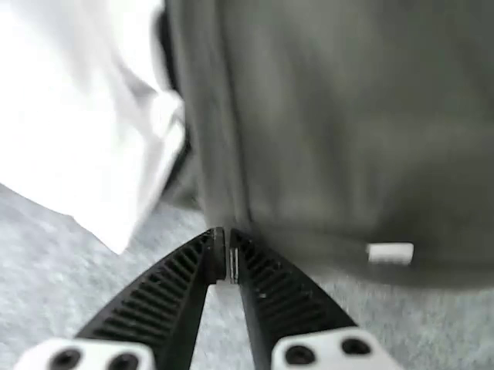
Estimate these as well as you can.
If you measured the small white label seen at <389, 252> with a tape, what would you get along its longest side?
The estimated length of the small white label seen at <389, 252> is 1.7 centimetres.

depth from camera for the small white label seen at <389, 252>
The estimated depth of the small white label seen at <389, 252> from the camera is 13.9 centimetres.

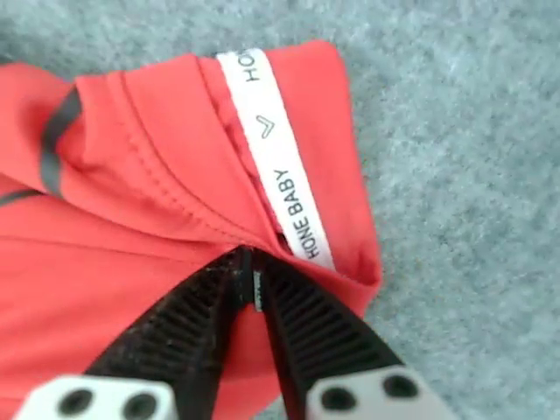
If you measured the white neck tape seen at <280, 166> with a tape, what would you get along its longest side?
The estimated length of the white neck tape seen at <280, 166> is 6.3 centimetres.

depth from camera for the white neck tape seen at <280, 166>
The estimated depth of the white neck tape seen at <280, 166> from the camera is 11.0 centimetres.

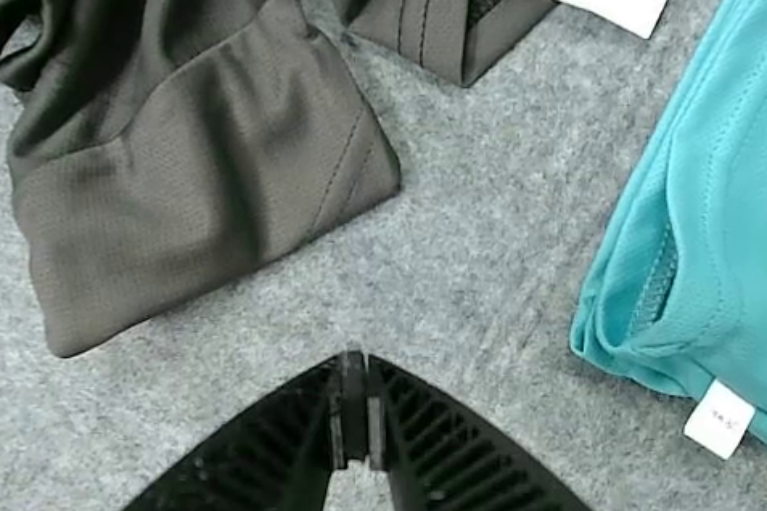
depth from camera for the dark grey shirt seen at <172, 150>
The estimated depth of the dark grey shirt seen at <172, 150> from the camera is 18.0 centimetres.

